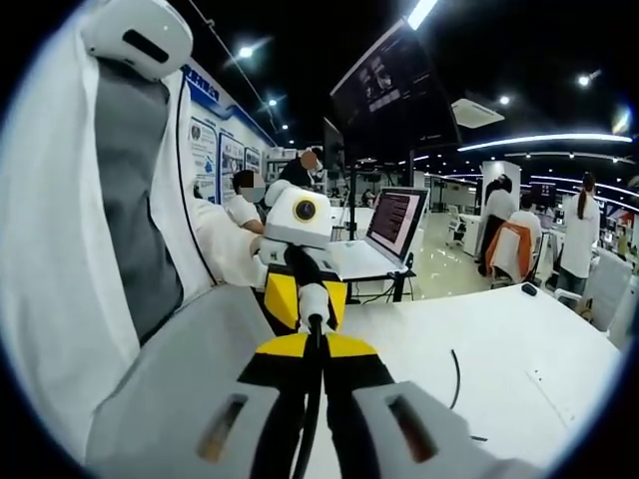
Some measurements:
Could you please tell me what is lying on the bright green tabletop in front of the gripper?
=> The tabletop is white, not green; a thin black cable-like piece lies on it.
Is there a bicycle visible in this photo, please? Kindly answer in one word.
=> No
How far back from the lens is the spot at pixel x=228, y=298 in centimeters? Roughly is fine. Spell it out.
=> thirty-one centimetres
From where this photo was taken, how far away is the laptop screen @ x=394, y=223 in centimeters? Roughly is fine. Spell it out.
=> sixty-eight centimetres
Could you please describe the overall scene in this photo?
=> This is a wide, fisheye view of a busy indoor workspace with a dark ceiling and bright strip lights. A gripper with yellow and black parts reaches over a white table, with an open computer and large dark monitors beyond it. Several people in light-coloured tops are sitting or standing in the background, and posters hang on the wall to the left.
